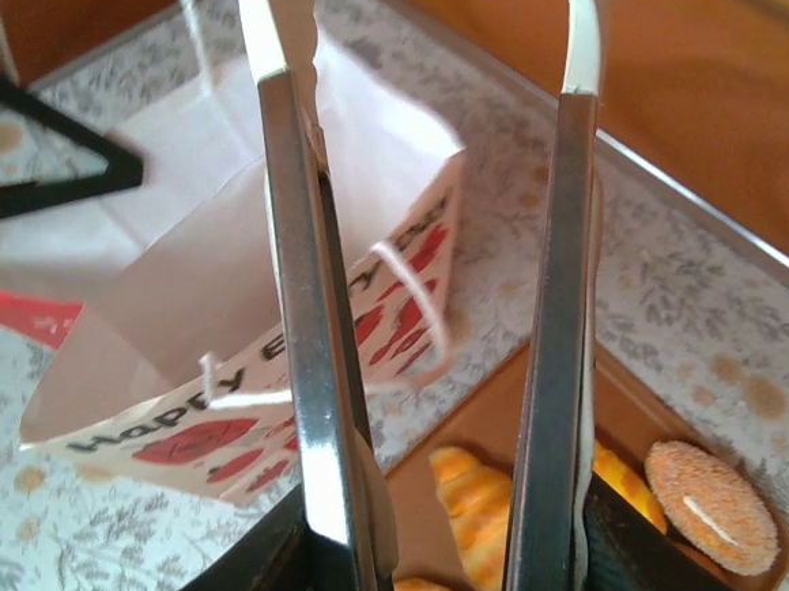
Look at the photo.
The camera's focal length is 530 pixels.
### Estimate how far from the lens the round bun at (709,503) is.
38.3cm

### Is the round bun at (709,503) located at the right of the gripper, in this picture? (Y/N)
Y

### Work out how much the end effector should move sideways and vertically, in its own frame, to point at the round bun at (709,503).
right: 19.6cm, down: 22.6cm

